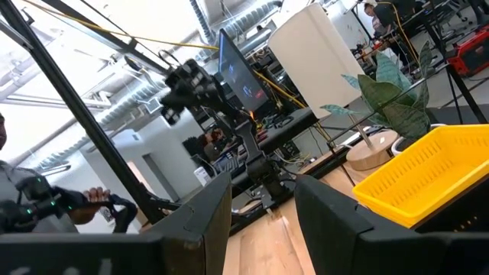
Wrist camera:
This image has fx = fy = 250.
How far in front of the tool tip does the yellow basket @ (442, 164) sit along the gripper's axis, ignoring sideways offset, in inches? 7.9 inches
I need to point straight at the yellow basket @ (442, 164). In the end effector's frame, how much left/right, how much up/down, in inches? 10.1 inches to the right, then 3.6 inches down
